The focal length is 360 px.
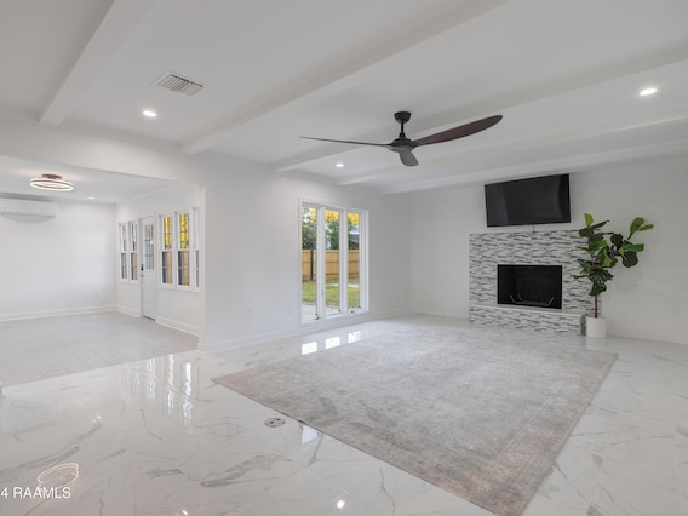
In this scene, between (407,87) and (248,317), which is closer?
(407,87)

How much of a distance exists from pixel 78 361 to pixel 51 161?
2472 mm

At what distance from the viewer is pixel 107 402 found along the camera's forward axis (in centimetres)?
336

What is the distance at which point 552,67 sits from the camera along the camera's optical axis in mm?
2773

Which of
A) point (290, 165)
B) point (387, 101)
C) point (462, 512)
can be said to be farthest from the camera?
point (290, 165)

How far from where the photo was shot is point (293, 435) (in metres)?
2.73

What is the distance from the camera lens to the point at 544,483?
6.94ft

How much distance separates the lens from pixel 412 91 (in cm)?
317

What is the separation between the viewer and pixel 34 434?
279 centimetres

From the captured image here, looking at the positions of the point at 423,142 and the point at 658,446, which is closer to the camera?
the point at 658,446

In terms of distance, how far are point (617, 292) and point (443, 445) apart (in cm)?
497

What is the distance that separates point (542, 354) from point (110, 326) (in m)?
7.35

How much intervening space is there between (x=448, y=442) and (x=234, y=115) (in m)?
3.56

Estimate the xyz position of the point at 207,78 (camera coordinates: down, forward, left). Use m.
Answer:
(-1.46, 2.98, 1.10)

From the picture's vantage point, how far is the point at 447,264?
25.6 feet

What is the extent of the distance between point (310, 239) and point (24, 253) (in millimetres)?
6328

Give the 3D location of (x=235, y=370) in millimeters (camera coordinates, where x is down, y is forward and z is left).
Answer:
(1302, 4259, 1254)

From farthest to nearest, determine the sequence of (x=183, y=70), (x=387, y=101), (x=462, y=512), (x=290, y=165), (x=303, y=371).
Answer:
(x=290, y=165) > (x=303, y=371) > (x=387, y=101) > (x=183, y=70) > (x=462, y=512)

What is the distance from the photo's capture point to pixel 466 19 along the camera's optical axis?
2.06 meters

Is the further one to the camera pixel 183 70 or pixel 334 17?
pixel 183 70

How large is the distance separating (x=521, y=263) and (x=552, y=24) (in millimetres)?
5194

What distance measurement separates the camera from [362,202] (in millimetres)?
7356

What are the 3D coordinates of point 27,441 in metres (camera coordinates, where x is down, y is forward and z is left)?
(1.33, 2.69, 2.29)
